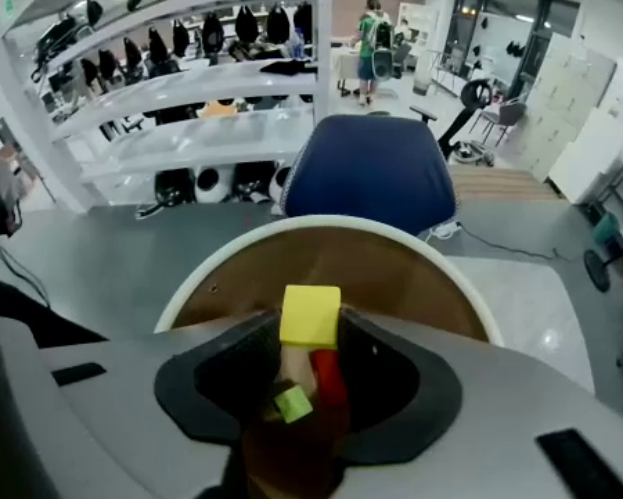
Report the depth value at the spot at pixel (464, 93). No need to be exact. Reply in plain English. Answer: Looking through the camera, the spot at pixel (464, 93) is about 29 inches away.
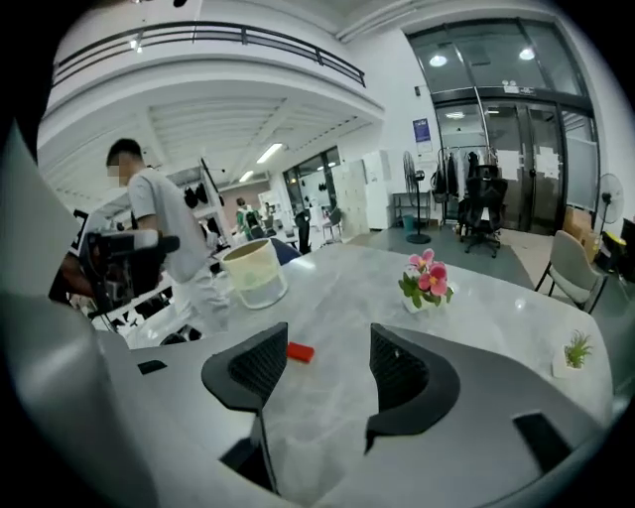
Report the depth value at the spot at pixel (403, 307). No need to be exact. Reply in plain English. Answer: Looking through the camera, the spot at pixel (403, 307) is about 14 inches away.
